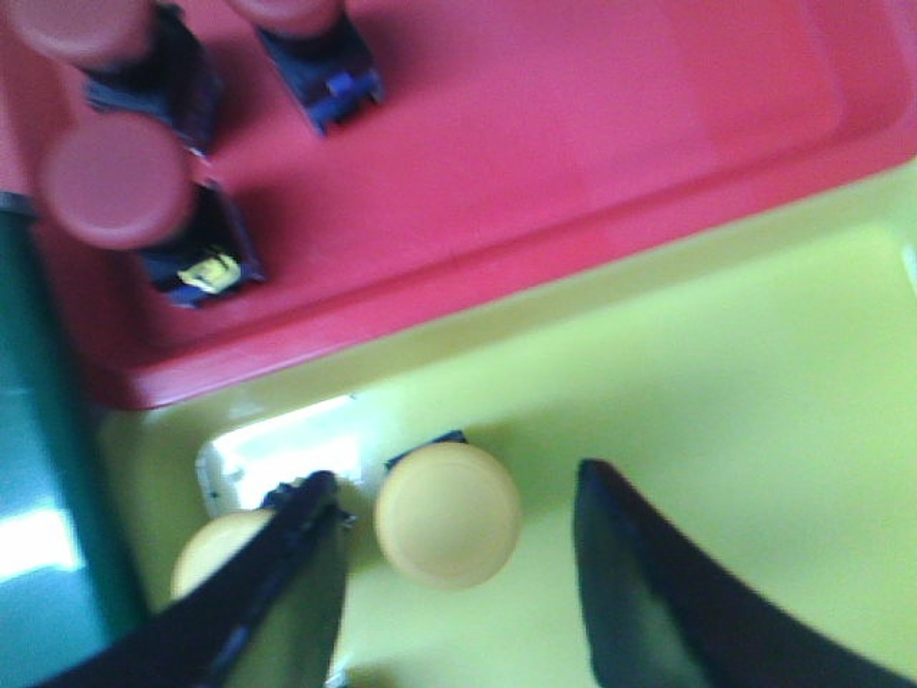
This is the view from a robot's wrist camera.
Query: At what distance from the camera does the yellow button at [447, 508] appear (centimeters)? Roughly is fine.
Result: 19 cm
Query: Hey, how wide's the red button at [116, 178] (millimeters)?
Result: 38 mm
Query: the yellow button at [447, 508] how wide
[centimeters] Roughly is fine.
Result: 4 cm
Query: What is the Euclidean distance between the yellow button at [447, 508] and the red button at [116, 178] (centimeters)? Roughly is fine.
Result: 12 cm
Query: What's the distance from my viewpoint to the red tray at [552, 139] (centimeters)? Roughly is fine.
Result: 28 cm
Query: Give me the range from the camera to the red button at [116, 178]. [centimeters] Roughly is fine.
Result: 19 cm
